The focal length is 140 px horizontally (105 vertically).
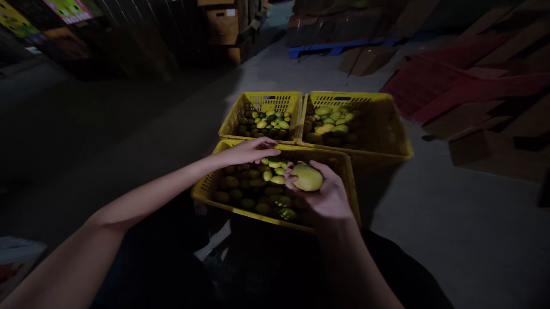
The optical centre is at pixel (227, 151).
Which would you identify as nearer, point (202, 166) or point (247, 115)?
point (202, 166)

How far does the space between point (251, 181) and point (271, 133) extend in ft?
1.458

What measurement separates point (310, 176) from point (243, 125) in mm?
746

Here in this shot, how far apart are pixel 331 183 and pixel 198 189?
0.418 m

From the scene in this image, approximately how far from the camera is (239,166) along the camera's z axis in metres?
0.681

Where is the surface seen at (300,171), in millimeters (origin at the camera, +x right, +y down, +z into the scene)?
(132, 48, 247)

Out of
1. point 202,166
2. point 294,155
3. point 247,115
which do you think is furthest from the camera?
point 247,115

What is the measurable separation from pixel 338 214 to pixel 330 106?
887 millimetres

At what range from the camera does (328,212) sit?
190mm

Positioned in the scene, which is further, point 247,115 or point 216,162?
point 247,115

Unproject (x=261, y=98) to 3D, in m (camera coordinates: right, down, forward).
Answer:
(0.220, -0.459, 0.886)

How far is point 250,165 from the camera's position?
660mm

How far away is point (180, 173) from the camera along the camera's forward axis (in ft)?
0.732

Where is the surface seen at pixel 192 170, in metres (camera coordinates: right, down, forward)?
(-0.059, 0.042, 0.224)

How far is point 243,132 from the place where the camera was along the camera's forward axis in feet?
2.957

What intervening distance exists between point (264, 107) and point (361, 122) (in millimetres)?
544

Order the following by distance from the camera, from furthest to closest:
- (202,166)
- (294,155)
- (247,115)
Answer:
(247,115), (294,155), (202,166)

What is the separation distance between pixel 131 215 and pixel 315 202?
0.885 feet

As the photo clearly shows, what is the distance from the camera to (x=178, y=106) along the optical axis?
157.0cm

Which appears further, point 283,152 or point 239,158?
point 283,152

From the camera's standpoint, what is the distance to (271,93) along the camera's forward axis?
0.821m

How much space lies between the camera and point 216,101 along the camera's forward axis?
5.002 feet

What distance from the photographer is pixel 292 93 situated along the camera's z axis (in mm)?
795
